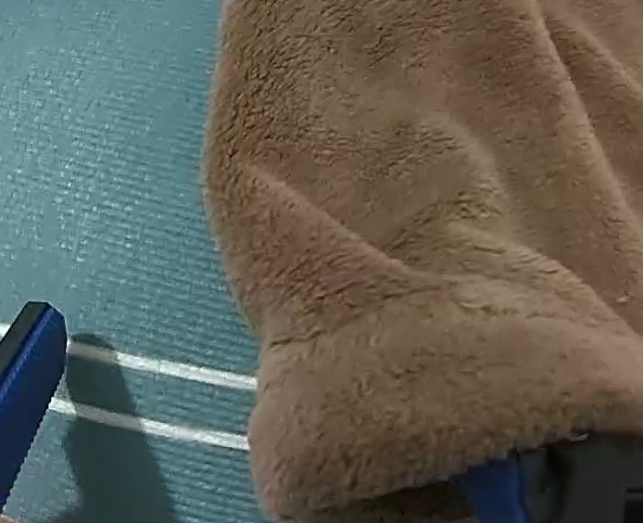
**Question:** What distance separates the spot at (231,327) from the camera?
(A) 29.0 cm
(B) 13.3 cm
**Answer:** (B)

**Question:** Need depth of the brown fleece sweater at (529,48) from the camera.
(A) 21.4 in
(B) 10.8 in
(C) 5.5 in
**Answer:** (C)

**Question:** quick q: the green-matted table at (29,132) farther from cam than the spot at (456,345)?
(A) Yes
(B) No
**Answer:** (A)

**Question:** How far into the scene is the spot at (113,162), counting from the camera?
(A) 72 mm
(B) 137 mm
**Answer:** (B)

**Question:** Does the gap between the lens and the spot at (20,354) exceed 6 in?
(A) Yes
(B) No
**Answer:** (B)

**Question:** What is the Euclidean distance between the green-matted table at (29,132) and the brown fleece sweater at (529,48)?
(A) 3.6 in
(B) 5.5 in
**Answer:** (B)

